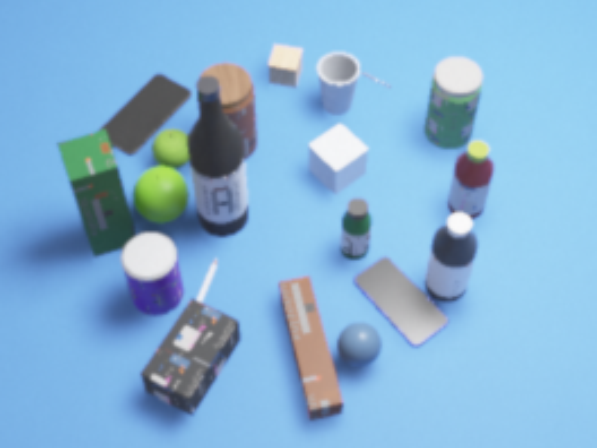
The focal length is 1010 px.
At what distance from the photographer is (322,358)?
135.5cm

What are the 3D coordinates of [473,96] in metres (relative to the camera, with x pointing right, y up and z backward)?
(0.260, 0.190, -1.489)

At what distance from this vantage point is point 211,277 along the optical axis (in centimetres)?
146.2

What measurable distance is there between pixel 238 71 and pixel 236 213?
0.211 meters

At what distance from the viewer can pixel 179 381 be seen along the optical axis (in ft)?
4.313

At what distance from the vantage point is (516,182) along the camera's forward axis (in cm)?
155.5

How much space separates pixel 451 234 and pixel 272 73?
47.4 cm

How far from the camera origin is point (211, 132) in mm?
1322

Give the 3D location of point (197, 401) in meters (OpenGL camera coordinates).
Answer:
(-0.133, -0.234, -1.344)

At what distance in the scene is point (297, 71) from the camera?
1.641 meters

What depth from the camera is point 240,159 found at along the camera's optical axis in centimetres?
138.0

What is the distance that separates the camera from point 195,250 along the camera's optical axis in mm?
1493

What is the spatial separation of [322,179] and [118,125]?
1.113ft

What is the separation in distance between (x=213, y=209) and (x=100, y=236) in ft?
0.544
